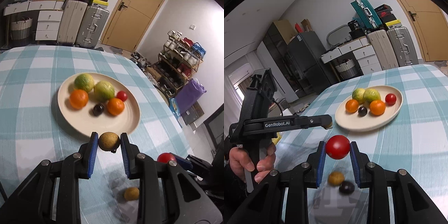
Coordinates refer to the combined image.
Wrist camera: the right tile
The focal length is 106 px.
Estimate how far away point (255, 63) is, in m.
2.679
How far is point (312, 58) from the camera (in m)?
2.281
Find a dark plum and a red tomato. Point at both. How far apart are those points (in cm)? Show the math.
Dark plum: at (346, 187), depth ≈ 15.8 cm
Red tomato: at (337, 147), depth ≈ 12.1 cm
Difference in the image plane ≈ 8.9 cm
Depth difference = 15.8 − 12.1 = 3.7 cm
Straight-line distance = √(difference in the image plane² + depth difference²) = √(8.9² + 3.7²) = 9.6 cm
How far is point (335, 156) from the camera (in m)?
0.121
